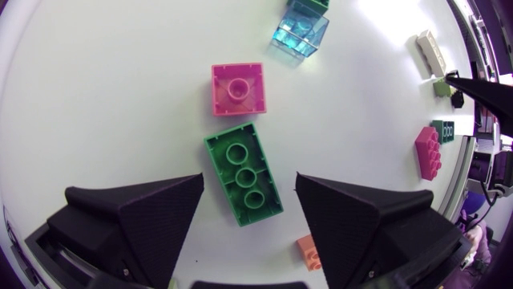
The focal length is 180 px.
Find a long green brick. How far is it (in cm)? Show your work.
Pixel: (234, 148)
Opposite edges: (221, 182), (268, 166)
Size in the image = √((268 − 221)² + (182 − 166)²) = 50 px
True size ≈ 3.1 cm
Depth = focal length × true size / size in the image = 180 × 3.1 / 50 = 11.2 cm
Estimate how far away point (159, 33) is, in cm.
12.0
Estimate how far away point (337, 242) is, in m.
0.06
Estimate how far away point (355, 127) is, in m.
0.14
